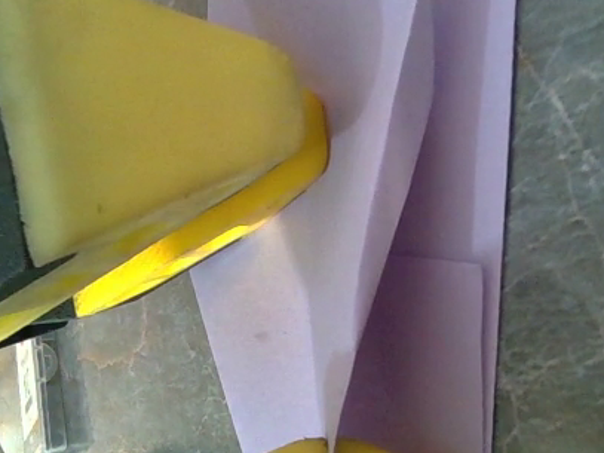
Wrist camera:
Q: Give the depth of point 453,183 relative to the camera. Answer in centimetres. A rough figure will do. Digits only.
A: 9
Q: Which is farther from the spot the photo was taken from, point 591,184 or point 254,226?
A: point 254,226
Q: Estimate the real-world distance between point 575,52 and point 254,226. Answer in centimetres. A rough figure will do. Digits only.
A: 7
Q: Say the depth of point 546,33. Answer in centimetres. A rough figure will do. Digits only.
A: 7
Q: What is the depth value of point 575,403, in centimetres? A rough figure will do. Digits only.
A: 7
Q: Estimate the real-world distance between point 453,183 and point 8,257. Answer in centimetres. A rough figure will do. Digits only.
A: 6
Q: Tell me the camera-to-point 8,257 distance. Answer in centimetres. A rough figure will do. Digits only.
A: 7
